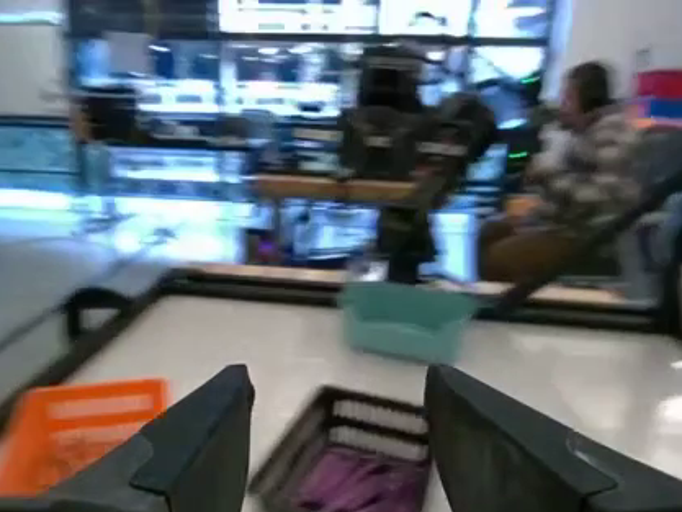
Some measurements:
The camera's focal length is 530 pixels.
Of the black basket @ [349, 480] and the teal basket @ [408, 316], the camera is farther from the teal basket.
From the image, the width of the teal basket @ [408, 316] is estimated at 0.150 m.
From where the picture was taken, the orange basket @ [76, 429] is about 0.459 m away.
